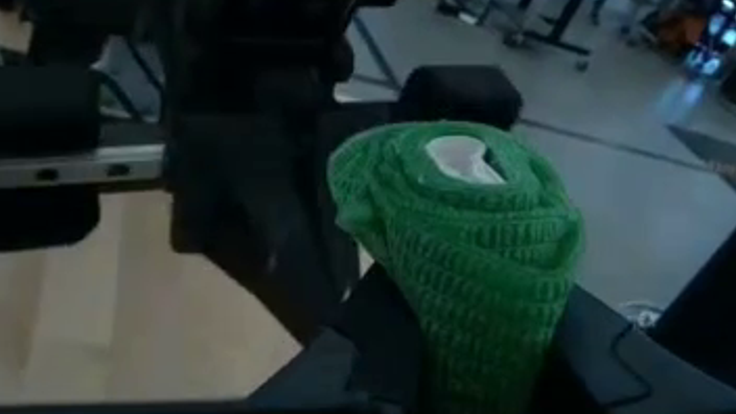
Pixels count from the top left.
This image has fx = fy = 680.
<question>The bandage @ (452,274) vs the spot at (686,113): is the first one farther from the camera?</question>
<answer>No</answer>
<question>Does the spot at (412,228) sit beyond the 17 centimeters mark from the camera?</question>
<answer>No</answer>
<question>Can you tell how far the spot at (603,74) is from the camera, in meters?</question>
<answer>4.814 meters</answer>
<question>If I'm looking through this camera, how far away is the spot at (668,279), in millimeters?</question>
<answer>2706 millimeters</answer>
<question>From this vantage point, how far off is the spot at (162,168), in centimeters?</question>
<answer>21.8 centimeters</answer>
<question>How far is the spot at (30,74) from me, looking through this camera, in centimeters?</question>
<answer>19.1 centimeters</answer>
